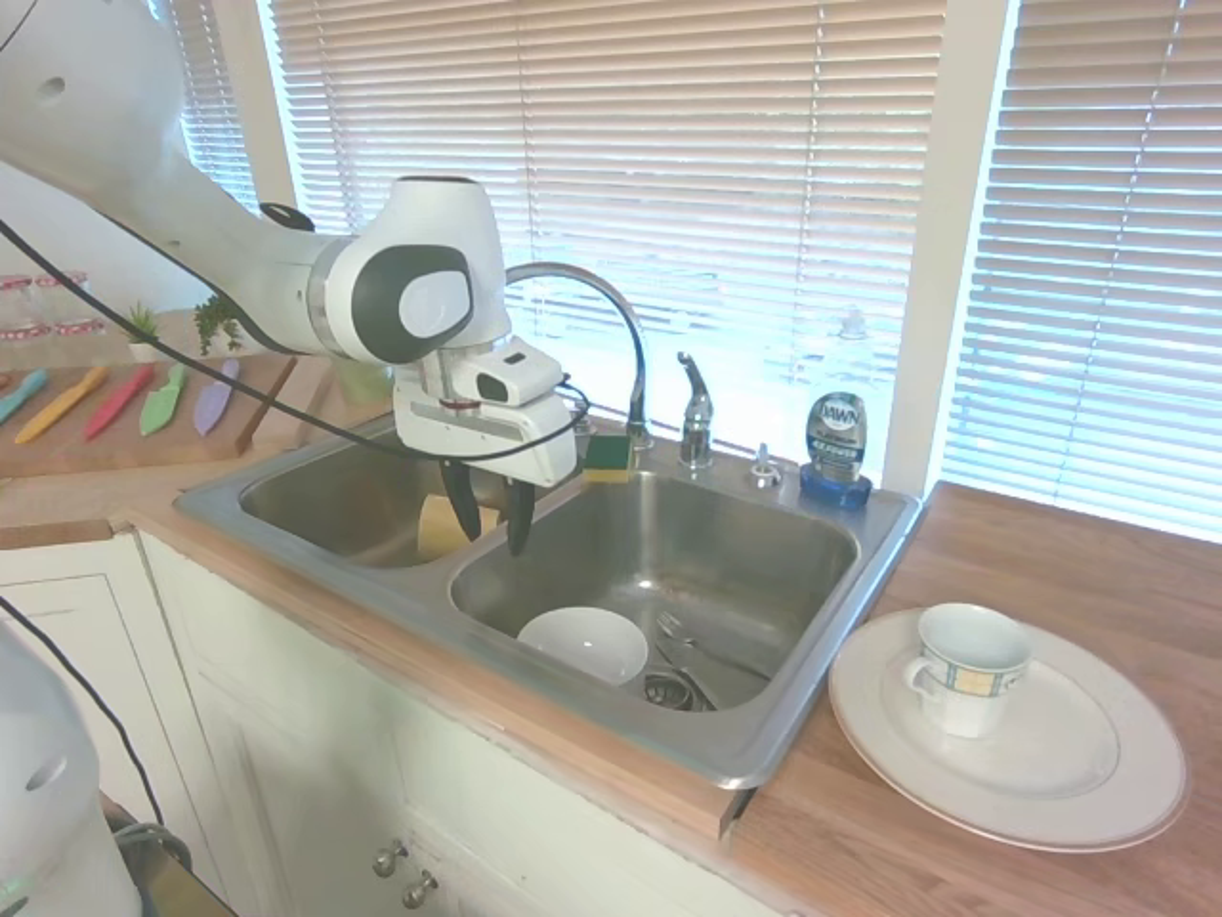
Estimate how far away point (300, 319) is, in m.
0.550
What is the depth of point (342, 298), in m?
0.520
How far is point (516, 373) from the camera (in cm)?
62.5
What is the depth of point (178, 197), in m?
0.490
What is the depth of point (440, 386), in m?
0.639
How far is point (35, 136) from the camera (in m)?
0.344
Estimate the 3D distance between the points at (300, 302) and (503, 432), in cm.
19.5
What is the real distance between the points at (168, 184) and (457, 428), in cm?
29.4
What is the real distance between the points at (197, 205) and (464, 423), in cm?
26.9
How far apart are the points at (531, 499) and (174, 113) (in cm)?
41.6
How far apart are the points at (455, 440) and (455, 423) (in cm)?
1.7
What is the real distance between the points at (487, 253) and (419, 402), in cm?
17.7
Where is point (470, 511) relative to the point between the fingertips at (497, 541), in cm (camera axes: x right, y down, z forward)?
-2.8, -3.0, 0.7
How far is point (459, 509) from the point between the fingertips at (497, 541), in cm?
5.0
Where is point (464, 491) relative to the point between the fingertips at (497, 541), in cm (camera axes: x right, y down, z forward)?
-3.2, -5.0, -0.6
